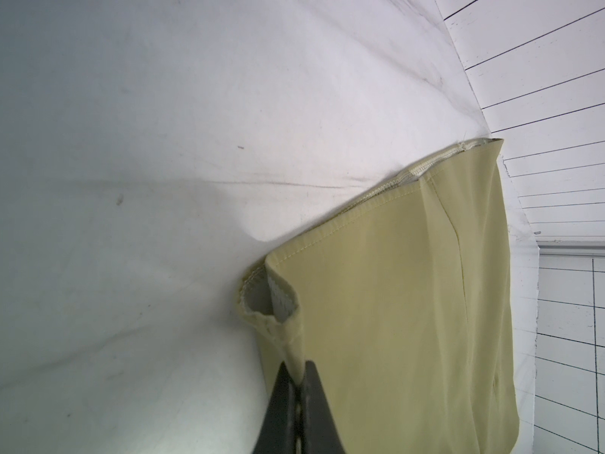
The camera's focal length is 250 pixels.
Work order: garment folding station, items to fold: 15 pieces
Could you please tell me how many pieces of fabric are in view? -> There is one piece of fabric in view.
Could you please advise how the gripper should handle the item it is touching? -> Please pinch the edge of the cloth gently but securely, and lift it slowly so that it doesn't slip or snag.
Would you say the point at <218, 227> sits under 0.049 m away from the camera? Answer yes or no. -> no
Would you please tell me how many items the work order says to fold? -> The work order says to fold 15 pieces.
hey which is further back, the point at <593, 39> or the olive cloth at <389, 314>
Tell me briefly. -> The point at <593, 39>, I'd say.
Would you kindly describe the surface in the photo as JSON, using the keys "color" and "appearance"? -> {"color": "white", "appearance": "mostly smooth with faint creases and small specks"}
